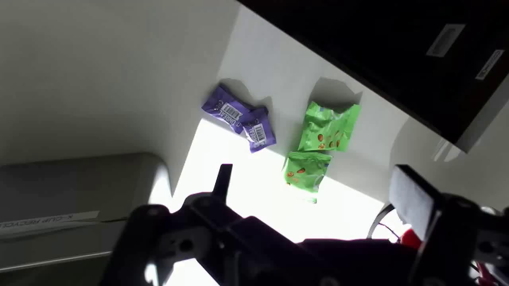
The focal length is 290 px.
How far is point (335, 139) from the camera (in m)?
0.506
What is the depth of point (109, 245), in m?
0.274
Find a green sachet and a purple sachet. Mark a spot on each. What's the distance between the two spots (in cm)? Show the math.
Green sachet: pixel (329, 125), depth ≈ 47.3 cm
Purple sachet: pixel (223, 106), depth ≈ 43.2 cm
Offset across the image ≈ 16.9 cm
Depth offset = 47.3 − 43.2 = 4.1 cm
Straight-line distance = √(offset across the image² + depth offset²) = √(16.9² + 4.1²) = 17.4 cm
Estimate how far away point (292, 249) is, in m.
0.083
